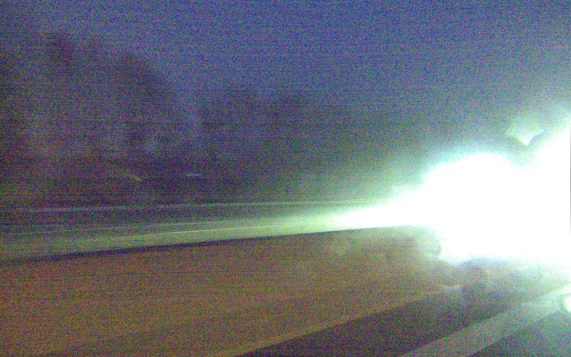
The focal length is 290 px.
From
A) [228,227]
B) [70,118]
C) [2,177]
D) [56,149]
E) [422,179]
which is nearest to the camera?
[228,227]

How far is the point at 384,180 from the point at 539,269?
4562cm

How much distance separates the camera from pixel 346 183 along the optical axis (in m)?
46.1

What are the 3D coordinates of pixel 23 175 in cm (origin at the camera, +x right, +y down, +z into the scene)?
(-2410, -45, 2665)

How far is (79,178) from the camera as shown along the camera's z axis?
28563 millimetres

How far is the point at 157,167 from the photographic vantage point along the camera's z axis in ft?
111

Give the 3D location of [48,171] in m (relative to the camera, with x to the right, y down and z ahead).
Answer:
(-22.89, -0.84, 28.03)

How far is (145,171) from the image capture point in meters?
32.9

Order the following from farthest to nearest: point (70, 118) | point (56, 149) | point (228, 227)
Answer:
1. point (70, 118)
2. point (56, 149)
3. point (228, 227)

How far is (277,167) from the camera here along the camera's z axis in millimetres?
41200

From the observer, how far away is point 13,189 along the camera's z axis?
2481 centimetres

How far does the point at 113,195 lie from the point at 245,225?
1935cm

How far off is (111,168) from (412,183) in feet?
159

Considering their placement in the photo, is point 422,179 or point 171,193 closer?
point 171,193

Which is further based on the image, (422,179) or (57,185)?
(422,179)

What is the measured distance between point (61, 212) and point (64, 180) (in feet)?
19.3

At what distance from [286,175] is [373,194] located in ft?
46.5

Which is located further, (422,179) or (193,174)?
(422,179)

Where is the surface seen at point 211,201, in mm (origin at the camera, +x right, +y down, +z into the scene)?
(-7653, 1986, 29230)

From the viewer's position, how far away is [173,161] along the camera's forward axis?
1428 inches

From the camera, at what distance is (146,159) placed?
34774 millimetres

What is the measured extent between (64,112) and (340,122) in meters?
39.0

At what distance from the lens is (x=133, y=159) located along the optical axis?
3410cm
